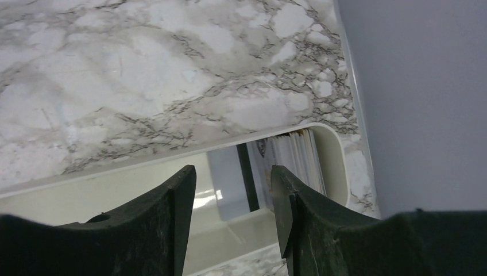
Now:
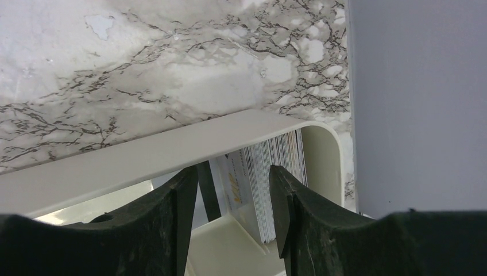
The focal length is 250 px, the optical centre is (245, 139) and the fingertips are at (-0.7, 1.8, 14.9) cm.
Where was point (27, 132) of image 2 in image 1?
[144, 135]
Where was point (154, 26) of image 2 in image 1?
[218, 75]
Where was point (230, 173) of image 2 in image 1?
[266, 169]
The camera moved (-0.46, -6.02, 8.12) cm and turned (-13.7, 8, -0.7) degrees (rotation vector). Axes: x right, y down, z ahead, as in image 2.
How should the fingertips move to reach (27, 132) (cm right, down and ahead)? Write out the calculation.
Match in image 1: (144, 135)
Lens distortion: small
With the camera's turn undone = (144, 135) rotated by (13.7, -8, 0.7) degrees = (96, 70)
Disparity in x = 96 − 27 = 69 px
Pixels from centre = 96 − 245 = -149 px
Depth = (focal length × move right − pixels from centre × move ahead) / disparity = (250 × (-0.46) − (-149) × 8.12) / 69 = (-115 − (-1209.88)) / 69 = 1094.88 / 69 = 15.9 cm
Right of the camera ≈ -14.1 cm
Down from the camera ≈ -0.5 cm
Offset = (right, down, depth) − fingertips = (-14.1, -0.5, 15.9) − (-0.7, 1.8, 14.9) = (-13.4, -2.3, 1.0) cm
If I closed now, would that point be between the fingertips? no
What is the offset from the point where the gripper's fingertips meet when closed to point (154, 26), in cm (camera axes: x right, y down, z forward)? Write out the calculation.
Match in image 1: (218, 75)
Lens distortion: small
With the camera's turn undone = (218, 75) rotated by (13.7, -8, 0.7) degrees = (178, 2)
Disparity in x = 178 − 154 = 24 px
Pixels from centre = 178 − 245 = -67 px
Depth = (focal length × move right − pixels from centre × move ahead) / disparity = (250 × (-0.46) − (-67) × 8.12) / 24 = (-115 − (-544.04)) / 24 = 429.04 / 24 = 17.9 cm
Right of the camera = (x − centre x) × depth / focal length = (154 − 245) × 17.9 / 250 = -6.5 cm
Down from the camera = (y − centre y) × depth / focal length = (26 − 139) × 17.9 / 250 = -8.1 cm
Offset = (right, down, depth) − fingertips = (-6.5, -8.1, 17.9) − (-0.7, 1.8, 14.9) = (-5.8, -9.9, 3.0) cm
If I closed now, would that point be between the fingertips? no
